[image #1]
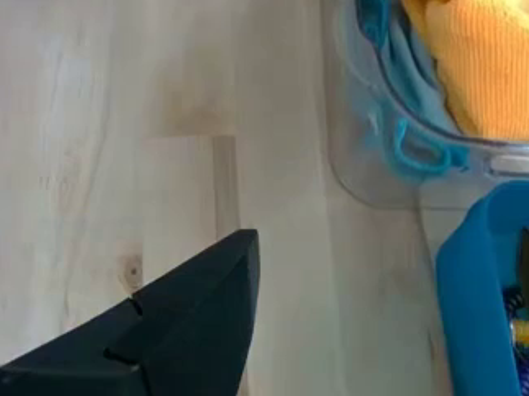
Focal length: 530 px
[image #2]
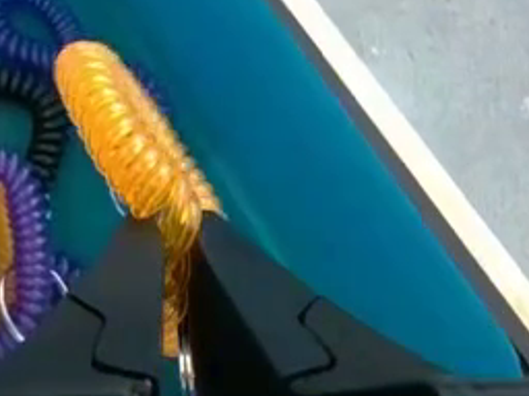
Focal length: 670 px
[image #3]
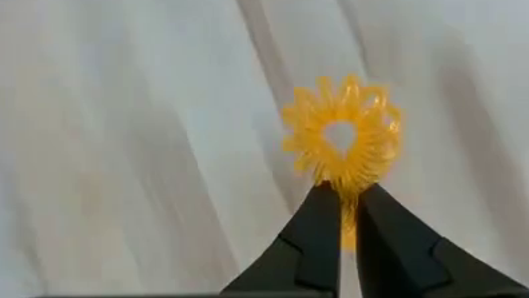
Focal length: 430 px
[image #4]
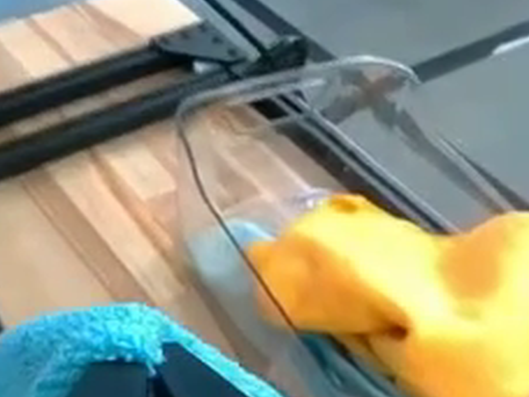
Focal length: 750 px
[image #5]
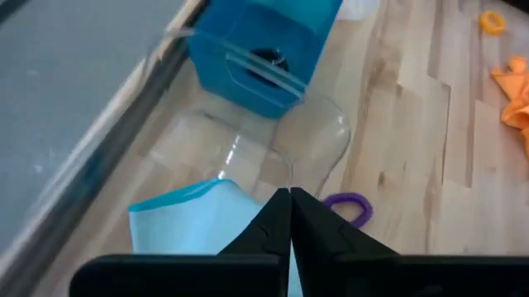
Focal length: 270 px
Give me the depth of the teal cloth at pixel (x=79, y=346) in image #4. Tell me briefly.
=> Depth: 9.6 centimetres.
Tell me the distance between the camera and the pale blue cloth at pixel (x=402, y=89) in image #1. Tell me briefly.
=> Somewhere near 22.8 centimetres.
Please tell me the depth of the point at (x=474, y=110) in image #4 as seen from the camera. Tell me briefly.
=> Roughly 220.2 centimetres from the viewpoint.
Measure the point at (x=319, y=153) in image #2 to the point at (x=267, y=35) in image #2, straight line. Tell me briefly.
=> Around 3.1 centimetres.
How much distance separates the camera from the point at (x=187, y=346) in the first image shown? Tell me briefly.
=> Roughly 7.4 centimetres from the viewpoint.
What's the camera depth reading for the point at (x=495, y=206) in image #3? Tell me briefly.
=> Looks like 17.7 centimetres.
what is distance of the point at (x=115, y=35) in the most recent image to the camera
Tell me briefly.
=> Roughly 31.4 centimetres.
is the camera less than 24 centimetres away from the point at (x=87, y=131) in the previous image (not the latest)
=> No.
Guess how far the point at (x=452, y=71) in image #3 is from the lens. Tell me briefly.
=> 17.9 centimetres, roughly.
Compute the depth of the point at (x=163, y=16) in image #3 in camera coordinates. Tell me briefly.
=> Depth: 20.3 centimetres.
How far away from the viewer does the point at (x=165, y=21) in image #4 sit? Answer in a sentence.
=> It's roughly 70.9 centimetres from the lens.
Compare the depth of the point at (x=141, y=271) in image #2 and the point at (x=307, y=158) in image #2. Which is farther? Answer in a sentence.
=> That would be the point at (x=307, y=158) in image #2.
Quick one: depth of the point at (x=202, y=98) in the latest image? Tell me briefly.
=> 31.0 centimetres or so.
